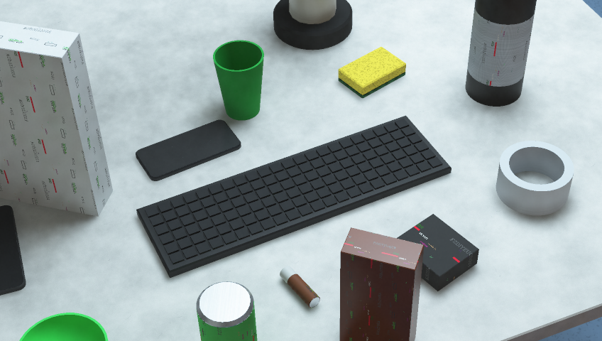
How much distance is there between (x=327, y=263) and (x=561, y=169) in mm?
360

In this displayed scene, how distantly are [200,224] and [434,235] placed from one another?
12.50 inches

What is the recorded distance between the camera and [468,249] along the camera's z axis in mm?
1327

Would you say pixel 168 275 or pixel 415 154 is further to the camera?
pixel 415 154

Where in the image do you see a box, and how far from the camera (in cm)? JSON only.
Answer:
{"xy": [379, 287], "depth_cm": 115.7}

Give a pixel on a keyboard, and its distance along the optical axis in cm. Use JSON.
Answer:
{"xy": [289, 195], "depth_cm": 142.4}

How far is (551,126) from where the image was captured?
1.54 meters

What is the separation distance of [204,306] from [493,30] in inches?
24.58

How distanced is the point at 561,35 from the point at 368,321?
73.5cm

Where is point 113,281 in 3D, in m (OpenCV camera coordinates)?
(-0.248, 0.147, 1.339)

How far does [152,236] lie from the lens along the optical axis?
4.519 feet

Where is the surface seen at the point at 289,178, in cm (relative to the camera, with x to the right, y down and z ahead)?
(-1.7, 1.2, 145.2)

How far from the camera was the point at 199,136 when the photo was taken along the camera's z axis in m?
1.53

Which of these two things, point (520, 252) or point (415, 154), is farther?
point (415, 154)

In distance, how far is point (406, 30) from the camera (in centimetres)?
172.3

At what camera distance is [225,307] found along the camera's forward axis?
1149 millimetres

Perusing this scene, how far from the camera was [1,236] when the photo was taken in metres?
1.39

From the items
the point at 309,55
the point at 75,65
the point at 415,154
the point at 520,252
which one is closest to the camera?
the point at 75,65

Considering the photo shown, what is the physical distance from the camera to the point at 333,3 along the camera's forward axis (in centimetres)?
167.9
